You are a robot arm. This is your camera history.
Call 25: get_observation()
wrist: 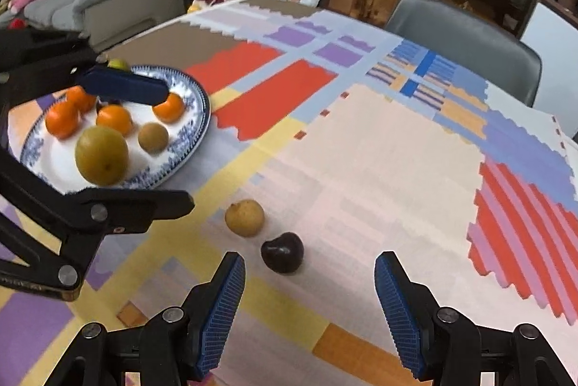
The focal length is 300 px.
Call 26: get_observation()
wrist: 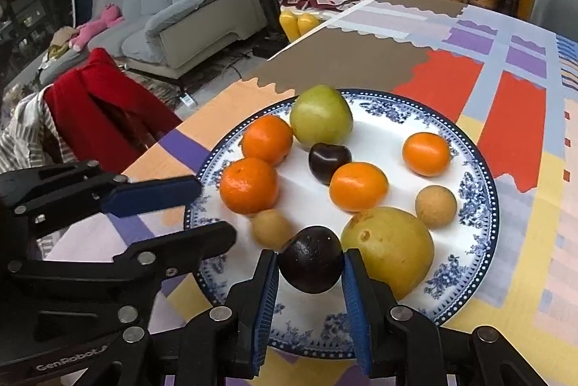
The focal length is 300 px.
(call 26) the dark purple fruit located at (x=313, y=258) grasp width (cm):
2.7
